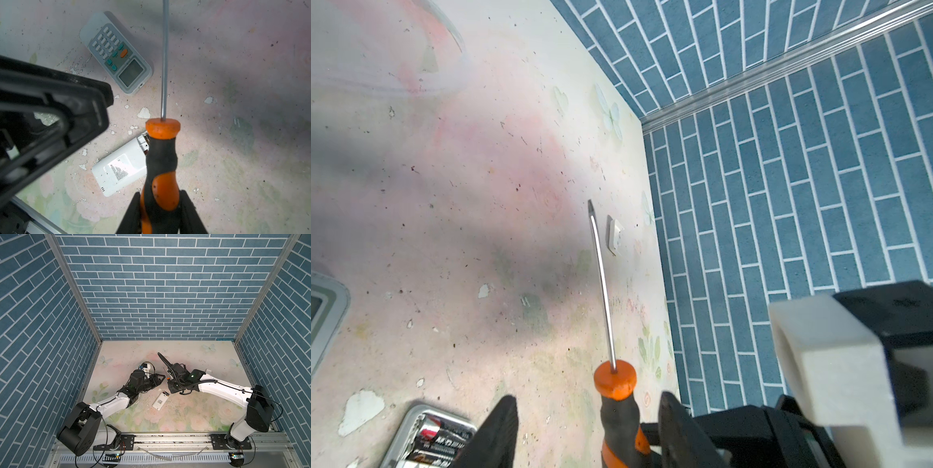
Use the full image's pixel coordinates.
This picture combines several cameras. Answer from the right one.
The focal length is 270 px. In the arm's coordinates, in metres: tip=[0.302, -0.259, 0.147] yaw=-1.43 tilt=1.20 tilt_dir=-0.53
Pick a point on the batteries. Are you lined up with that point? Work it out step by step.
Batteries: pixel (436, 438)
Where the gripper would land if lowered straight down: (384, 387)
Offset right in the image ≈ 0.033 m
Offset up in the image ≈ -0.030 m
Image right, in the arm's axes = (cos(yaw), sin(yaw)) = (cos(-1.43), sin(-1.43)) = (0.140, -0.990)
Image up, in the arm's axes = (-sin(yaw), cos(yaw)) = (0.990, 0.140)
Move = offset right × image right + offset up × image up = 0.033 × (0.140, -0.990) + (-0.030) × (0.990, 0.140) = (-0.025, -0.037) m
Target = tip + move = (0.302, -0.259) + (-0.025, -0.037) = (0.277, -0.296) m
Distance to move = √((-0.025)² + (-0.037)²) = 0.045 m
Lined up (within 0.02 m)? 0.045 ≥ 0.02, so no
